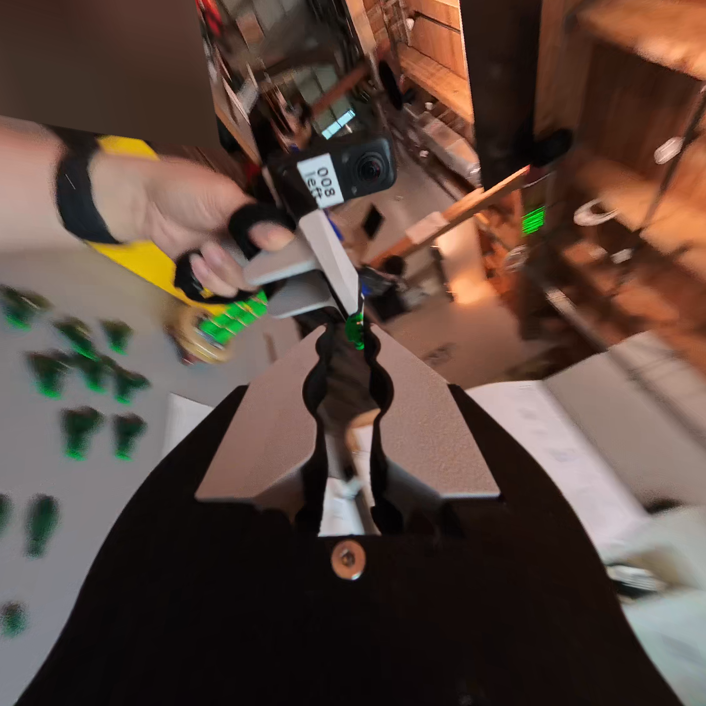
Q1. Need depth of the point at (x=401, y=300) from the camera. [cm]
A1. ~345.2 centimeters

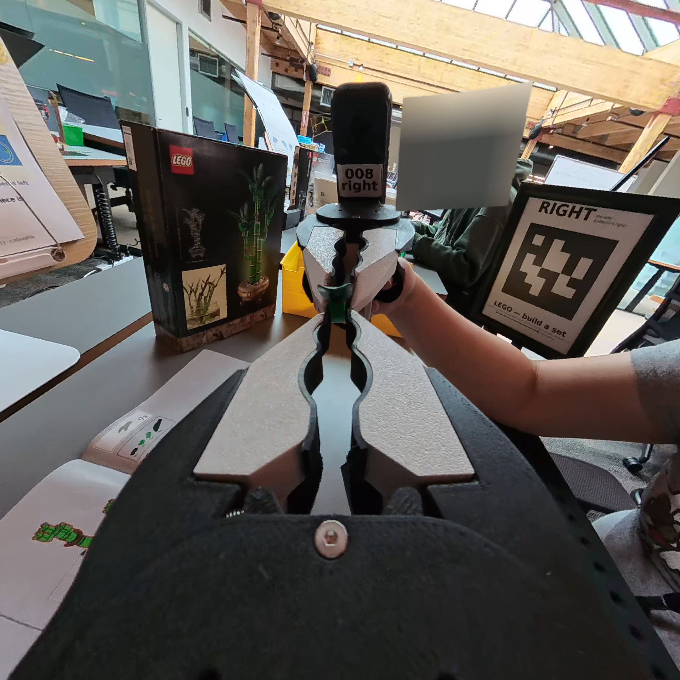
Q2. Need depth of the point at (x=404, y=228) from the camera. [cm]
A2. ~22.2 centimeters

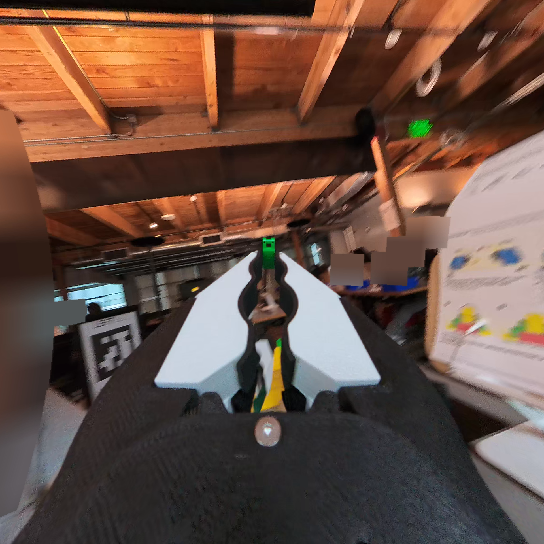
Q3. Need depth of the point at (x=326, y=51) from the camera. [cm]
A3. ~237.3 centimeters

